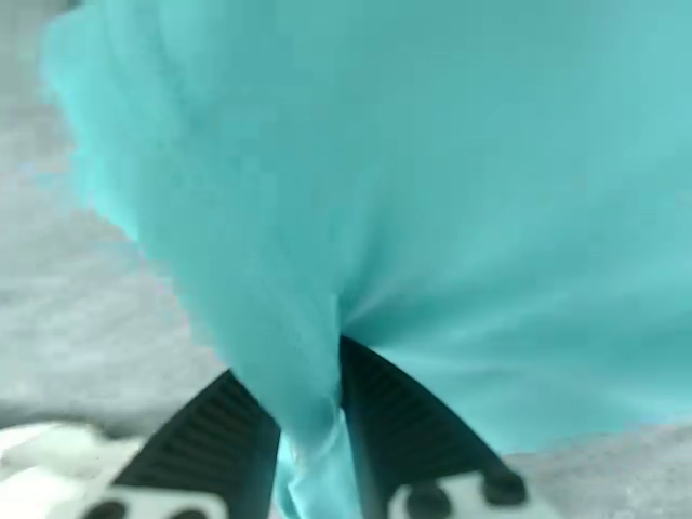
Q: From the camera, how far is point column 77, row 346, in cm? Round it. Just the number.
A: 12
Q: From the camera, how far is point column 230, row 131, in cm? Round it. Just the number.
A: 9
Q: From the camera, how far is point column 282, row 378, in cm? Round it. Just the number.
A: 12
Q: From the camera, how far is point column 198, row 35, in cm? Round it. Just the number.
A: 8
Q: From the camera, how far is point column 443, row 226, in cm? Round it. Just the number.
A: 11
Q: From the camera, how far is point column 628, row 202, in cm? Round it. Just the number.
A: 11
